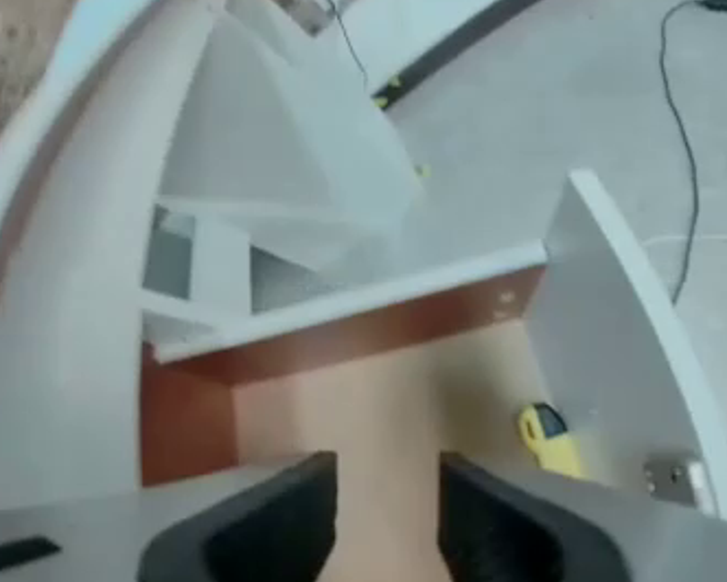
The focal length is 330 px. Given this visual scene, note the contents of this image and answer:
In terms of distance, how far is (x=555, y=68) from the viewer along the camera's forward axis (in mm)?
741

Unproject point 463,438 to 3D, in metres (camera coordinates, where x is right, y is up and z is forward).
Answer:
(0.074, -0.111, 0.229)

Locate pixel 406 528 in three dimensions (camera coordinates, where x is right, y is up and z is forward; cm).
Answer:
(2.9, -17.5, 21.2)

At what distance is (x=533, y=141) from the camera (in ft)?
2.44

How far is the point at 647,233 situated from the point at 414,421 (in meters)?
0.65

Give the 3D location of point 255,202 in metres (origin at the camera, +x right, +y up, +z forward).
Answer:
(-0.274, 0.222, 0.805)

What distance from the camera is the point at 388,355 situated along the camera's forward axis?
26.8 cm

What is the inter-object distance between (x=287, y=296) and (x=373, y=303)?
40.61 inches

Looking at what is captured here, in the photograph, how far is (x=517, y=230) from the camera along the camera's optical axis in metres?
0.72

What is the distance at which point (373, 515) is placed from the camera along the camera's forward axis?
22.1 cm

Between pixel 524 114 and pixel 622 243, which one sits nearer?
pixel 622 243

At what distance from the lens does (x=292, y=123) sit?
64.7 cm

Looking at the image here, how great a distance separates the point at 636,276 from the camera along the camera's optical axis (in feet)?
0.34

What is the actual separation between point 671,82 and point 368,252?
94.2 centimetres

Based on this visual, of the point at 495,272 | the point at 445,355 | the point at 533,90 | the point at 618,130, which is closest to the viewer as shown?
the point at 495,272

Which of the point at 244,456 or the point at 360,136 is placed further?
the point at 360,136

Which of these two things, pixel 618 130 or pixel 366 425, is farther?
pixel 618 130

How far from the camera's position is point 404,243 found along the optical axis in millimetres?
920

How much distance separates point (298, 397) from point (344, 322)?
4.34 inches

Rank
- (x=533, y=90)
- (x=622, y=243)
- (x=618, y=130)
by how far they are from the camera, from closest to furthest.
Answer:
(x=622, y=243), (x=618, y=130), (x=533, y=90)

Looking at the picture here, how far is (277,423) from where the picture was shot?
0.870ft

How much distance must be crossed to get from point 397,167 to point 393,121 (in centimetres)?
38.5

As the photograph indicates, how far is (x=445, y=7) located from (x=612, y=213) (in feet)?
3.81
